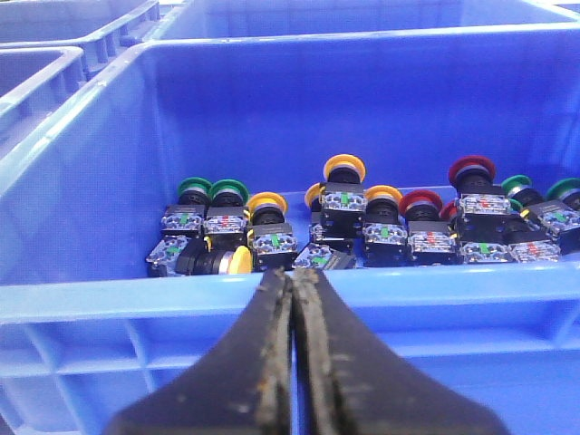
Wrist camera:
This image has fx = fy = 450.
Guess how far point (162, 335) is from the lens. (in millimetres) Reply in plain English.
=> Point (162, 335) sits about 142mm away.
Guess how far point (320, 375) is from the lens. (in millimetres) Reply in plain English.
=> Point (320, 375) sits about 68mm away.
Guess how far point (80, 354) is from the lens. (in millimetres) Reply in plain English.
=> Point (80, 354) sits about 147mm away.
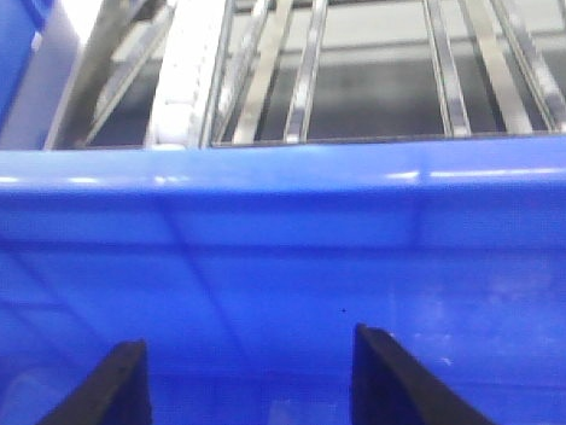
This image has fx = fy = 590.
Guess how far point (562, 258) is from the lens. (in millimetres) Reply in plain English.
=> Point (562, 258) sits about 166mm away.
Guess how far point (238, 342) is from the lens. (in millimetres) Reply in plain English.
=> Point (238, 342) sits about 244mm away.
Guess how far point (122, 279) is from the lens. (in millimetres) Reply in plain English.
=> Point (122, 279) sits about 203mm away.
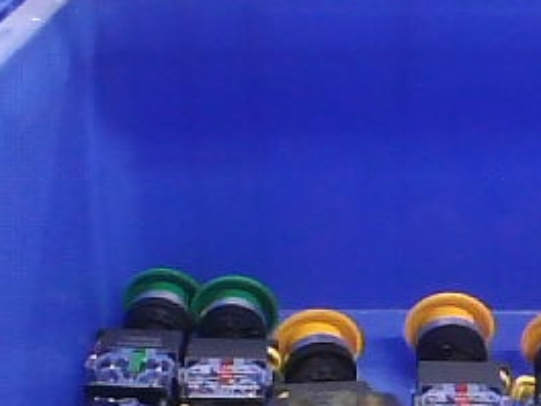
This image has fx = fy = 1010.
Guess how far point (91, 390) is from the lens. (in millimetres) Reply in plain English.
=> Point (91, 390) sits about 380mm away.
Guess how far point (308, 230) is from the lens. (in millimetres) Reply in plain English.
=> Point (308, 230) sits about 448mm away.
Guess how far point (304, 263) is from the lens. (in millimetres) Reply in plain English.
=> Point (304, 263) sits about 455mm away.
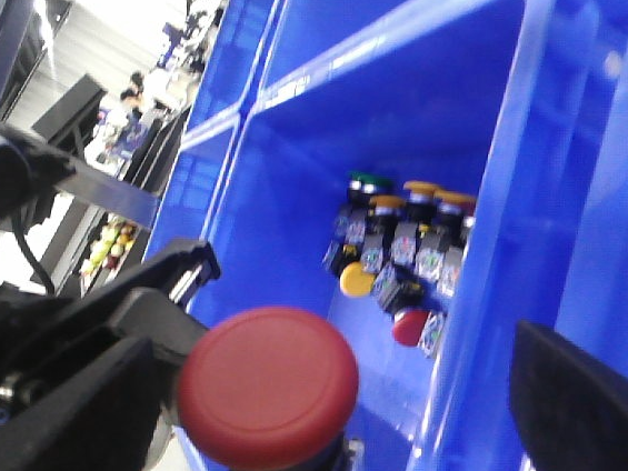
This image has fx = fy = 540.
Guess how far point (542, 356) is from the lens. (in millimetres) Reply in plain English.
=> Point (542, 356) sits about 100mm away.
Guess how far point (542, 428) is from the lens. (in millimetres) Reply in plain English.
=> Point (542, 428) sits about 103mm away.
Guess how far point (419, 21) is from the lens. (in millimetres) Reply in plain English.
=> Point (419, 21) sits about 300mm away.
